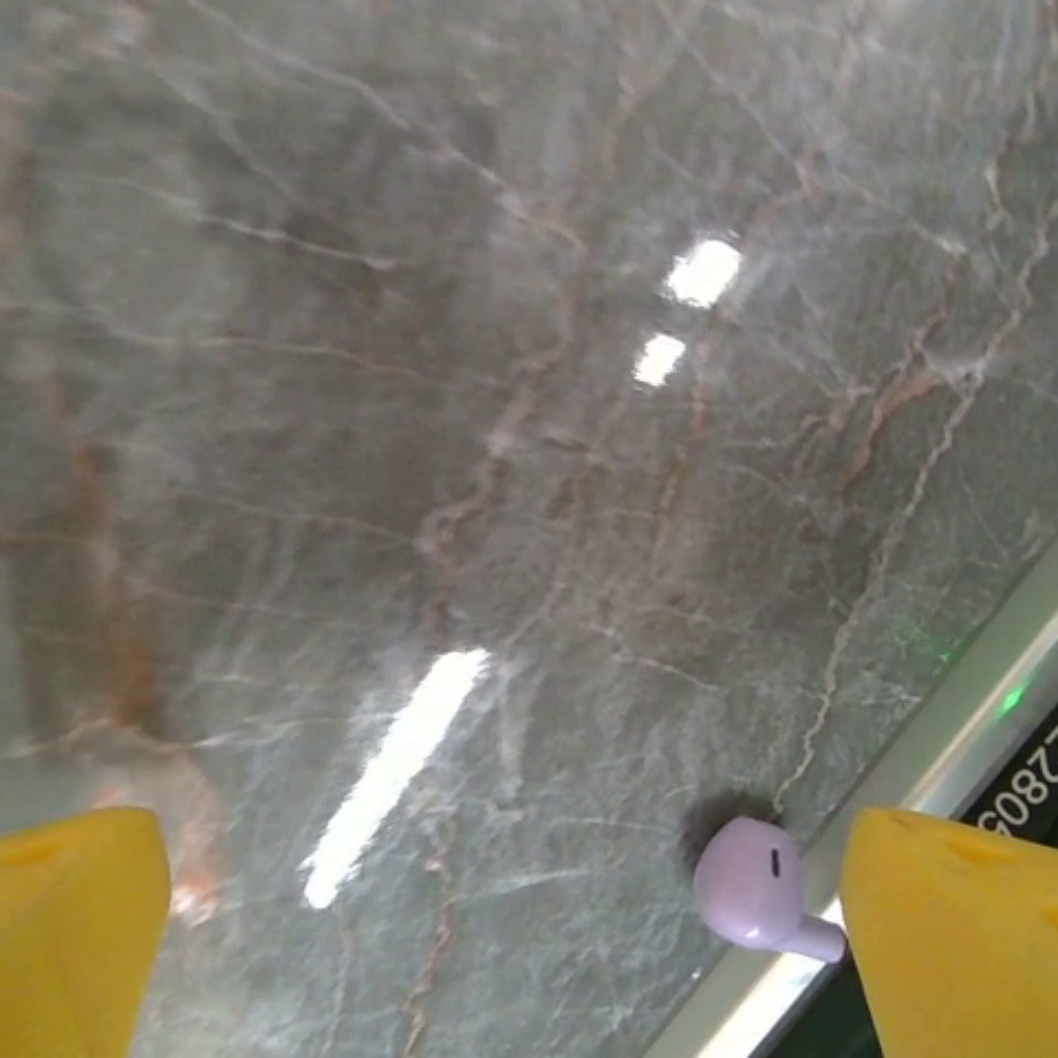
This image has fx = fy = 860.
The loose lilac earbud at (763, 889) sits 0.11 metres from the camera.
